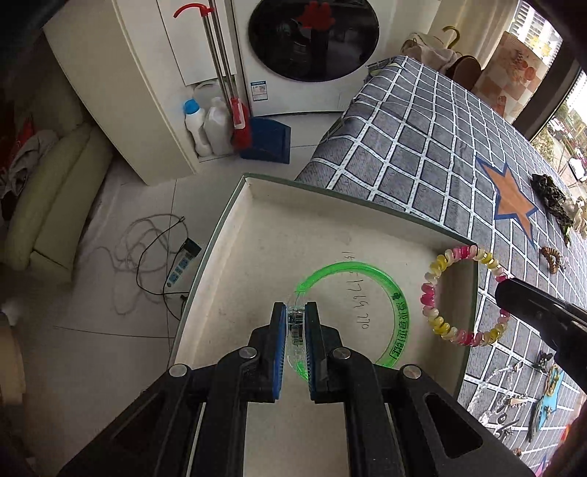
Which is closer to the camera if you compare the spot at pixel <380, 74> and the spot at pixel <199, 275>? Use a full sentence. The nearer to the camera, of the spot at pixel <380, 74> and the spot at pixel <199, 275>, is the spot at pixel <199, 275>.
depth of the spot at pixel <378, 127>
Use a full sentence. From where the picture was taken, the spot at pixel <378, 127> is about 23.4cm away.
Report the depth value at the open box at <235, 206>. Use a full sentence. The open box at <235, 206> is at a depth of 17.1cm.
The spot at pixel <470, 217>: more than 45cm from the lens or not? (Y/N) N
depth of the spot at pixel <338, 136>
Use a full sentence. The camera's distance to the spot at pixel <338, 136> comes out to 22.6cm.
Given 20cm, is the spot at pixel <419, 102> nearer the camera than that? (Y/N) N
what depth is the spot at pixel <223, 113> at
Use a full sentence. The spot at pixel <223, 113> lies at roughly 74.8cm from the camera.
